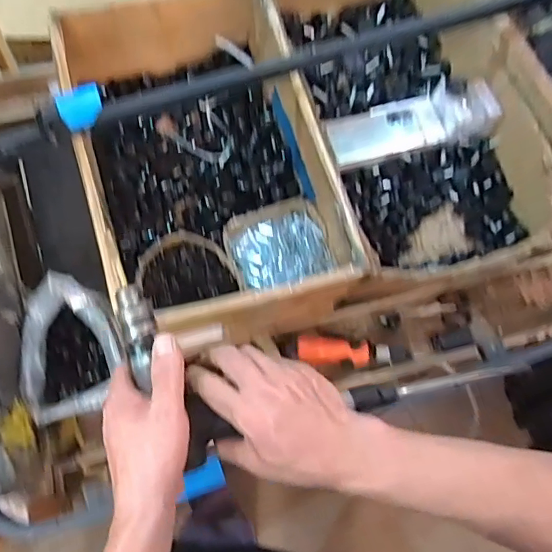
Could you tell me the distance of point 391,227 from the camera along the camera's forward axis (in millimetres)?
897

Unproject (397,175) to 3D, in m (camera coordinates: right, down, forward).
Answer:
(0.200, -0.167, 0.905)

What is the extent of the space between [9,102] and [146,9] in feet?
1.192

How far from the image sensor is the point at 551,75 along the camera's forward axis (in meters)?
0.877

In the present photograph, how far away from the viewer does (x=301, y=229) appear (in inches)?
31.93

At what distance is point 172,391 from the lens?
0.385 m

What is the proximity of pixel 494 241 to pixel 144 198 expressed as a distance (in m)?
0.602

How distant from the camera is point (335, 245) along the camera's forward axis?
788 millimetres

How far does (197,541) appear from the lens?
1.015 meters

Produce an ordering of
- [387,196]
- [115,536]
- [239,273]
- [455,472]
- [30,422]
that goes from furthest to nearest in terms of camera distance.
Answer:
[387,196], [239,273], [30,422], [455,472], [115,536]

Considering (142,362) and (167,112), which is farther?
(167,112)

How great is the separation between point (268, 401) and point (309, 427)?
4.1cm

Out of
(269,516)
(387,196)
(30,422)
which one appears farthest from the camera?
(269,516)

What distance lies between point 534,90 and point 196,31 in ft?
1.830

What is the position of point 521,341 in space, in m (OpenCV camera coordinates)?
(0.406, 0.117, 0.886)

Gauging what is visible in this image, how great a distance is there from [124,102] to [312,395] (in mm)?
663

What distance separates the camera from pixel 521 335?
893 millimetres

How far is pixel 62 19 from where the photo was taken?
0.771 metres

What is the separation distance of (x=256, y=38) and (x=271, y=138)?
186mm

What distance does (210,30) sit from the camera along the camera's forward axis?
91.1cm

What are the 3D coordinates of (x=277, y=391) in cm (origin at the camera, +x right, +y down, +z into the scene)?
(0.0, 9.5, 39.7)

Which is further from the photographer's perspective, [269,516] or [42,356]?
[269,516]

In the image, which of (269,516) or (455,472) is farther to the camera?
(269,516)
